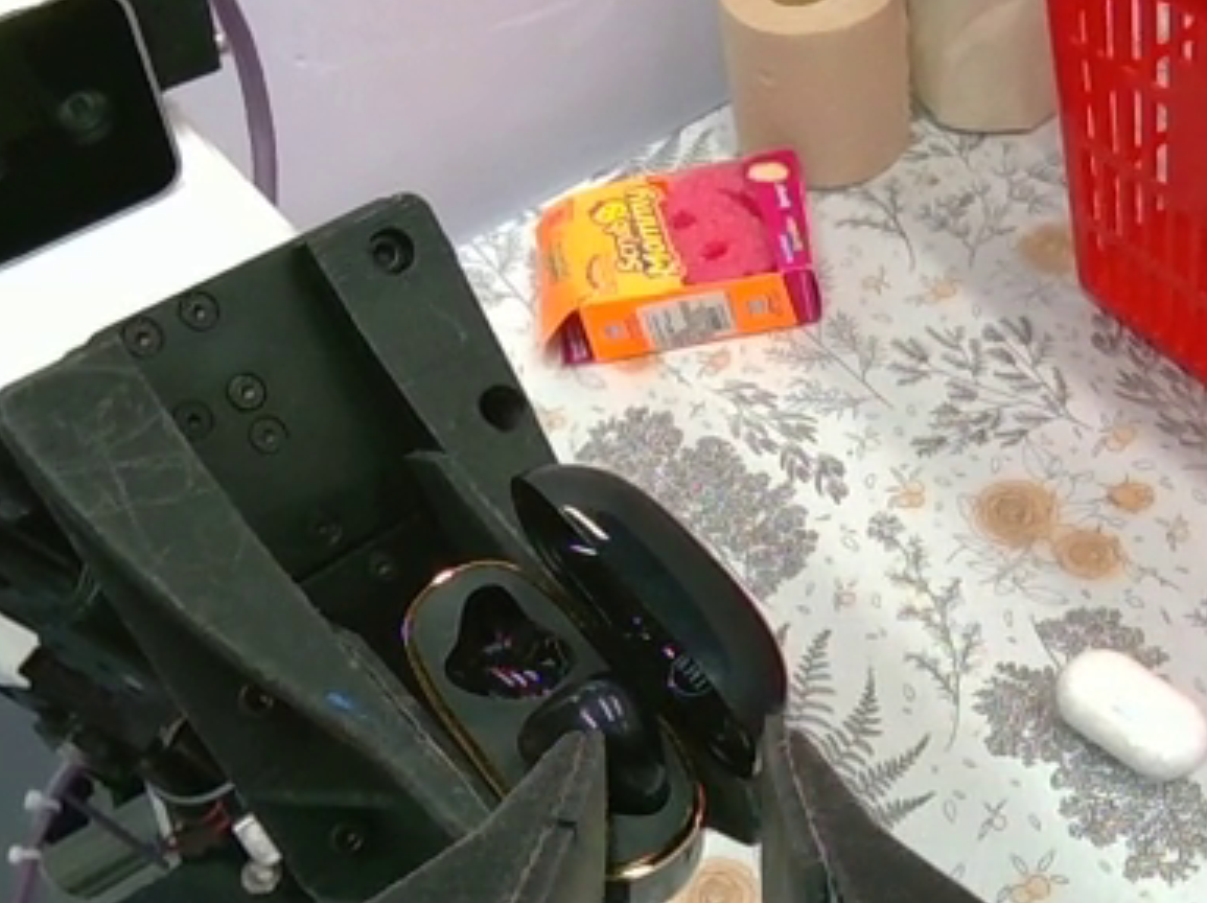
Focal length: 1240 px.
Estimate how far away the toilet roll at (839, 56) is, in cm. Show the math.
Actual size ≈ 10.1 cm
Edges: (730, 69), (907, 49)
Apparent size = √((907 - 730)² + (69 - 49)²) = 178 px
Distance from the camera = focal length × actual size / apparent size = 1240 × 10.1 / 178 = 70.4 cm
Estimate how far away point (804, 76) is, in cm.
68.8
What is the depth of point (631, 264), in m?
0.688
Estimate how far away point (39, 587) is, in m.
0.319
